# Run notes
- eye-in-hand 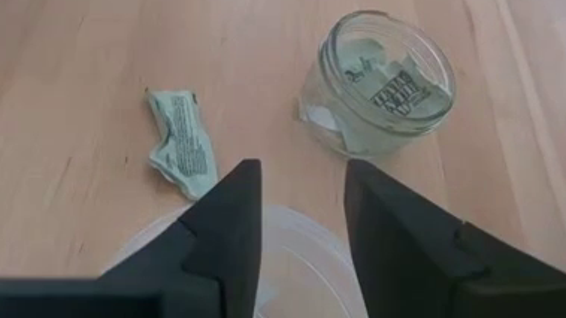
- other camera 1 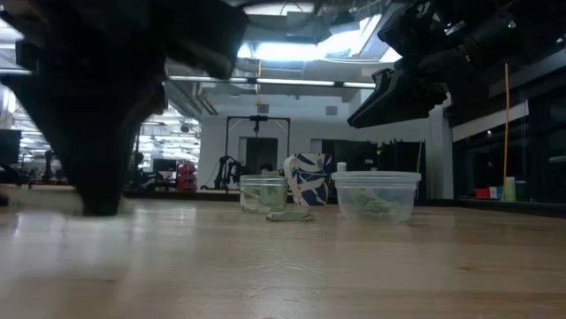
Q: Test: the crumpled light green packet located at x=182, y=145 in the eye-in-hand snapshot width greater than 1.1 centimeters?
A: Yes
